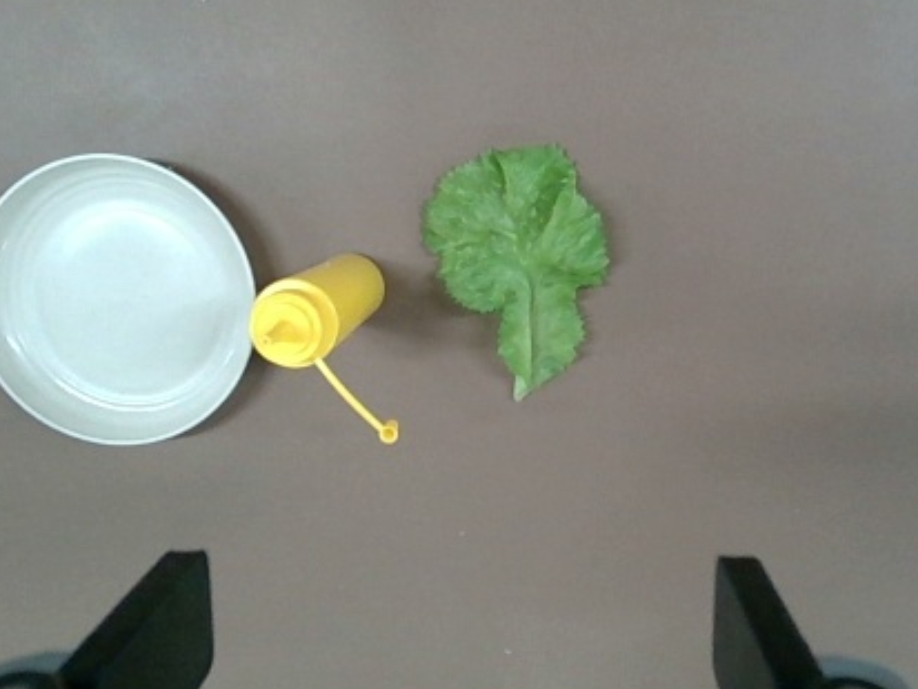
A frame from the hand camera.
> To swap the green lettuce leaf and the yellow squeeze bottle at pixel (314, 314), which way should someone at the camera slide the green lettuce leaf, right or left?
left
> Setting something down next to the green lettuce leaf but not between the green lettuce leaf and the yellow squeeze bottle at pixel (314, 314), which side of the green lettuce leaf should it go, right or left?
right
